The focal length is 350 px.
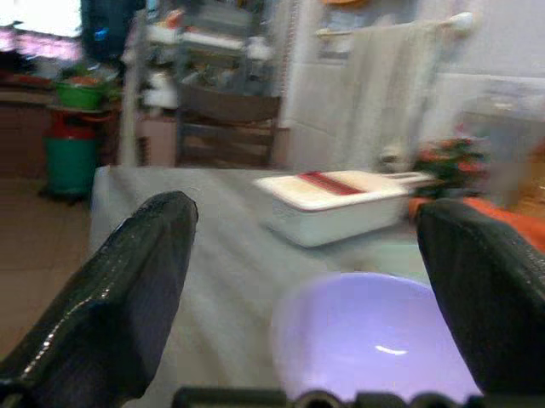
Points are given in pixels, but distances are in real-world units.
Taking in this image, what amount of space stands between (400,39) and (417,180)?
44.8 cm

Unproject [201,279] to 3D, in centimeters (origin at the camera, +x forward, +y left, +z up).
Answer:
(29.0, 5.9, -6.6)

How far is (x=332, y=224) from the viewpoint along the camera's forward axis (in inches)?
15.10

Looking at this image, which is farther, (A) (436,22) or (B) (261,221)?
(A) (436,22)

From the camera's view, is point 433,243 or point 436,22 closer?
point 433,243

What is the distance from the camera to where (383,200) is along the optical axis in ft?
1.416

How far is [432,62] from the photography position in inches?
30.87

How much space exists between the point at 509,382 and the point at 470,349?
0.42 inches

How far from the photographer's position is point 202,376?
0.201 metres

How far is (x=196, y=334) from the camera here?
0.755 feet

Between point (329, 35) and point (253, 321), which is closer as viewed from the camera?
point (253, 321)

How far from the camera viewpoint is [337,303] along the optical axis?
19.9cm

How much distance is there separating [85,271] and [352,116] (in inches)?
36.94

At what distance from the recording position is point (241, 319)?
0.823 ft

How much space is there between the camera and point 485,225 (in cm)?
7.4

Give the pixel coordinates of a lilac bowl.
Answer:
[371,335]

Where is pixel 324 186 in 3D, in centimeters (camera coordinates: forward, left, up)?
(40.2, -6.0, 1.6)

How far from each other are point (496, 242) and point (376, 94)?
0.871 metres

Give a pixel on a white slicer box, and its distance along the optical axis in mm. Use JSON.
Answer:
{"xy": [329, 204], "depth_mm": 362}
